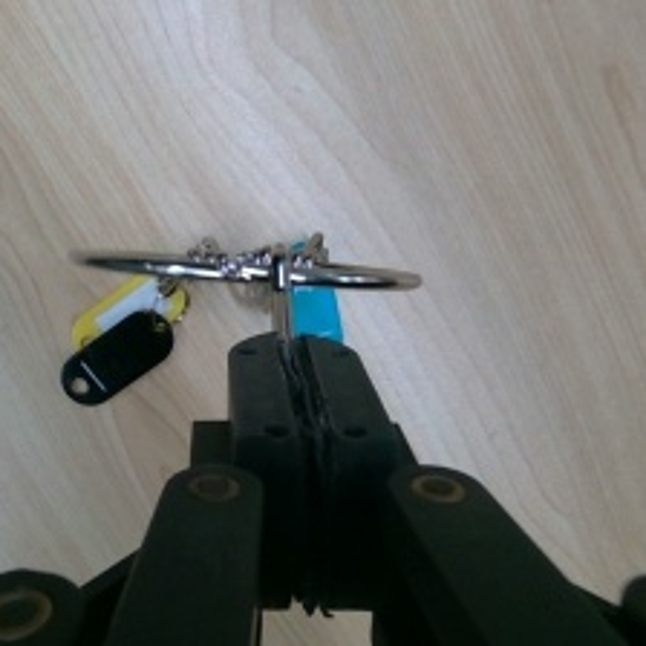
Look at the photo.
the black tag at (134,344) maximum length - 4.6 centimetres.
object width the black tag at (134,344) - 2.0 centimetres.
